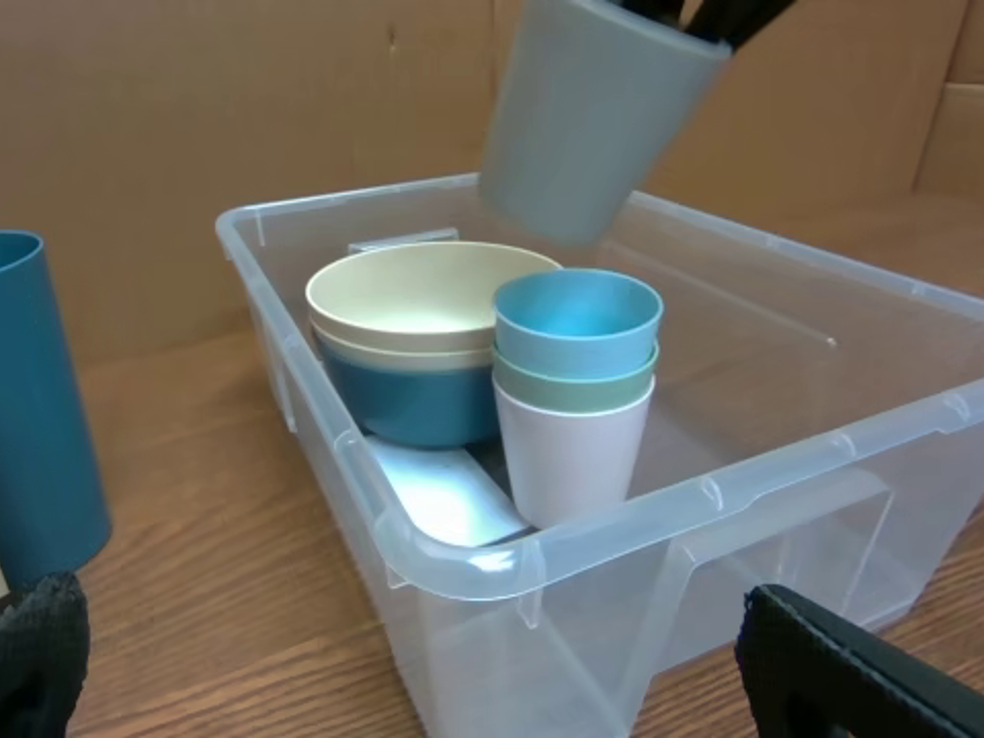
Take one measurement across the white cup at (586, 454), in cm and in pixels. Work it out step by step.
Physical size ≈ 6.1 cm
Endpoints: (507, 456), (636, 453)
Apparent size = sqrt((636 - 507)^2 + (456 - 453)^2) = 129 px
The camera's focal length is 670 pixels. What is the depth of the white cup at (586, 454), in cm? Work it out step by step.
Distance from the camera = focal length * physical size / apparent size = 670 * 6.1 / 129 = 31.7 cm
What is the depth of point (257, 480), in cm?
41.5
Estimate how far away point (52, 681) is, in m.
0.086
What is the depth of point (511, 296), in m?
0.322
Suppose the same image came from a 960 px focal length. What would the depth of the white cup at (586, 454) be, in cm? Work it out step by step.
Distance from the camera = focal length * physical size / apparent size = 960 * 6.1 / 129 = 45.4 cm
